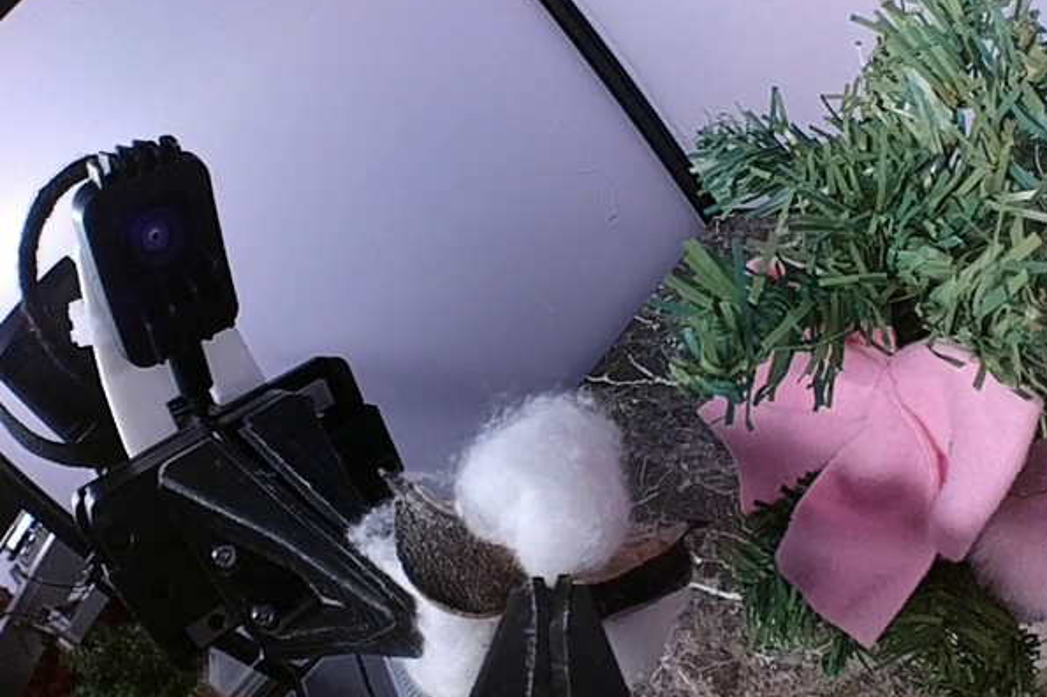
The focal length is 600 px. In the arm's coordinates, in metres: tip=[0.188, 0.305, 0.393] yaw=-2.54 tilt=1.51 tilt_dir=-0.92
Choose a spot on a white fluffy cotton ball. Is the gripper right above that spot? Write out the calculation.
White fluffy cotton ball: pixel (541, 491)
Spot straight below the gripper: (549, 610)
Gap right in the picture ≈ 0.011 m
Gap up in the picture ≈ 0.009 m
Picture right, in the arm's axes = (cos(yaw), sin(yaw)) = (cos(-2.54), sin(-2.54)) = (-0.824, -0.566)
Picture up, in the arm's axes = (-sin(yaw), cos(yaw)) = (0.566, -0.824)
Move = gap right · picture right + gap up · picture up = 0.011 · (-0.824, -0.566) + 0.009 · (0.566, -0.824) = (-0.004, -0.014) m
New position = tip + move = (0.188, 0.305) + (-0.004, -0.014) = (0.184, 0.291) m
Distance to move = √((-0.004)² + (-0.014)²) = 0.015 m
Lined up (within 0.02 m)? 0.015 < 0.02, so yes
